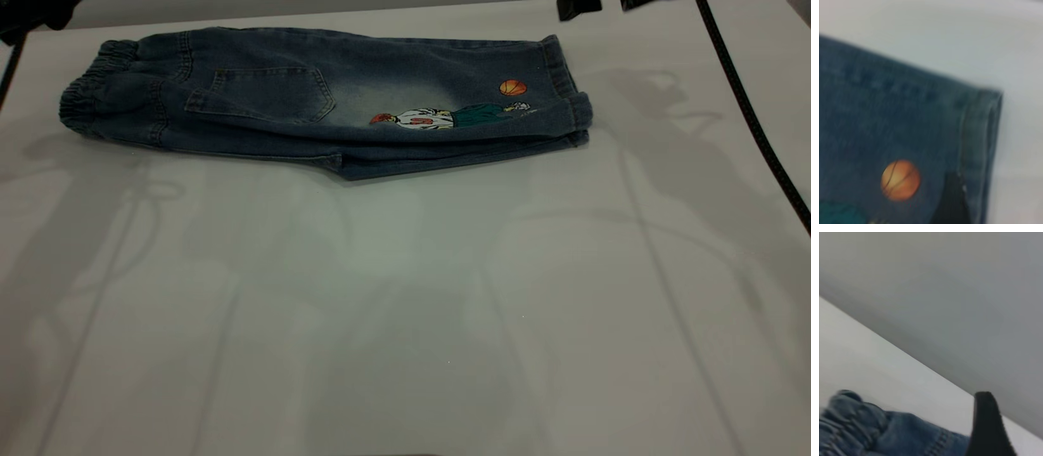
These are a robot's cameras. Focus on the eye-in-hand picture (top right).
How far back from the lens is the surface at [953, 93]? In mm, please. Approximately 247 millimetres.
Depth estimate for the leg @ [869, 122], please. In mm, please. Approximately 242 millimetres.
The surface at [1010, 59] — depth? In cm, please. Approximately 26.0 centimetres.
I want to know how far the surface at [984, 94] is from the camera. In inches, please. Approximately 9.6 inches.
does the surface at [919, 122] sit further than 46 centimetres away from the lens No.
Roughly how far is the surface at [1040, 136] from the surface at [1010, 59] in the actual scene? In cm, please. Approximately 7.5 centimetres.
